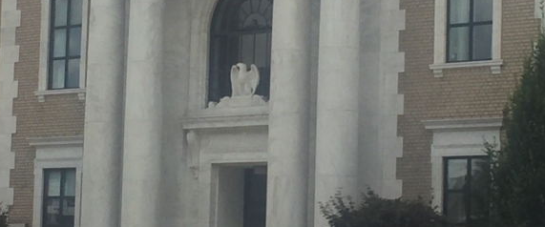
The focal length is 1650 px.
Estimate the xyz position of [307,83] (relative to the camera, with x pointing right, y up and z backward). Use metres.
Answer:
(0.67, 0.57, -31.26)

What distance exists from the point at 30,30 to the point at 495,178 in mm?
13774

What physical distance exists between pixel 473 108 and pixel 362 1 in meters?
3.14

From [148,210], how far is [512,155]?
8656 mm

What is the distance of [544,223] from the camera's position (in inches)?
1066

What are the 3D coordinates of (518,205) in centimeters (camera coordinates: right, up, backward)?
(405, -152, -2723)

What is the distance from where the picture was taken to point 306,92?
31.2 meters

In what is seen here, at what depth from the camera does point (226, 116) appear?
3349 cm

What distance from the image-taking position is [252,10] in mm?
34152

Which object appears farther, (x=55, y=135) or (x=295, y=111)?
(x=55, y=135)

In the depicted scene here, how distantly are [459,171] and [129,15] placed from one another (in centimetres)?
812

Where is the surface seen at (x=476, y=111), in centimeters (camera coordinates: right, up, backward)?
(371, 4, -3000)

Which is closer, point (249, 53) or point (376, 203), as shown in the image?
point (376, 203)

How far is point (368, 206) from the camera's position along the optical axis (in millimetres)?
28642

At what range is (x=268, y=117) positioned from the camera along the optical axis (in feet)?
106

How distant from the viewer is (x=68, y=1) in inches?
1454

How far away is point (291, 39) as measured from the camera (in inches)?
1219

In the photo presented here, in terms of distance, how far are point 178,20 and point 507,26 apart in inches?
313

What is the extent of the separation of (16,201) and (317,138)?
9992 millimetres

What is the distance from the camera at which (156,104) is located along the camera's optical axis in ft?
110
